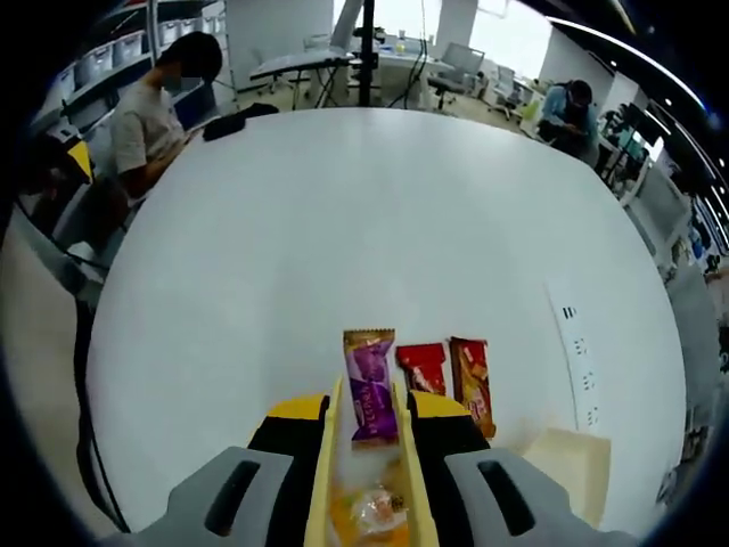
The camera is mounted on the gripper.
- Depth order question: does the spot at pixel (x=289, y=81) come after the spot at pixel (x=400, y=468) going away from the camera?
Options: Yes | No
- Yes
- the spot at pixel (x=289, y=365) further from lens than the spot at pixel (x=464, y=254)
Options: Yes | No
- No
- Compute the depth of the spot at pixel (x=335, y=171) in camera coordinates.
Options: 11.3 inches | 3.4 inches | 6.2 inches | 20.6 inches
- 11.3 inches
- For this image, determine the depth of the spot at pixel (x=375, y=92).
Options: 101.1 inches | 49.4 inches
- 101.1 inches
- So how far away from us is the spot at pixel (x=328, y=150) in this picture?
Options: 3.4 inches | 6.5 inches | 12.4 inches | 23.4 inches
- 12.4 inches
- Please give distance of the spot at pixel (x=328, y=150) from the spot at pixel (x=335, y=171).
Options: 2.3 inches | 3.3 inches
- 2.3 inches
